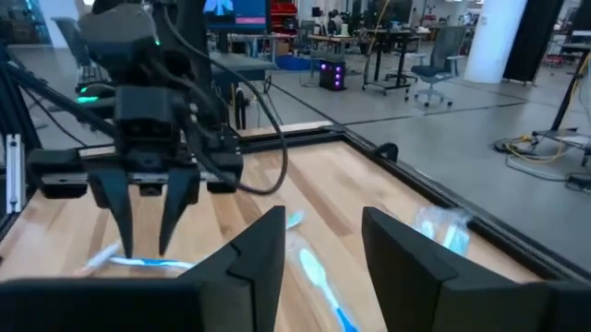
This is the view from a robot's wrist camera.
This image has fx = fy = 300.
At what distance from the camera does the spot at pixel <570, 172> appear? 2.66m
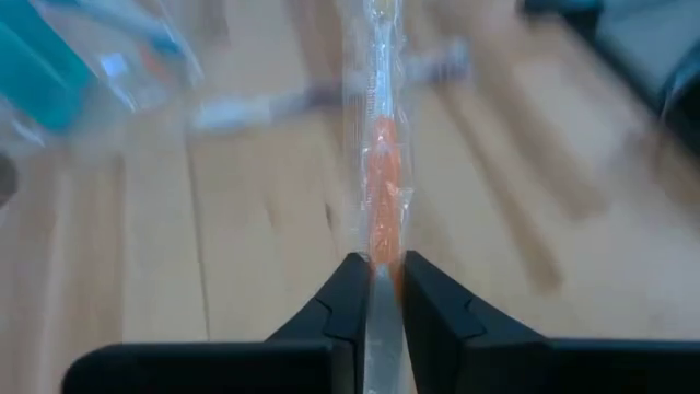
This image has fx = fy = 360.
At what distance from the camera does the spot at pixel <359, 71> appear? 0.25m
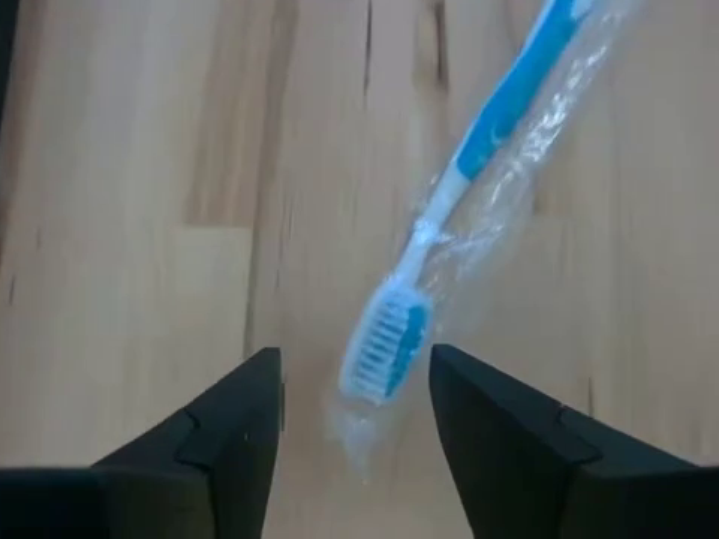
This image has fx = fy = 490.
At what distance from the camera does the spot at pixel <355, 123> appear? 0.14m
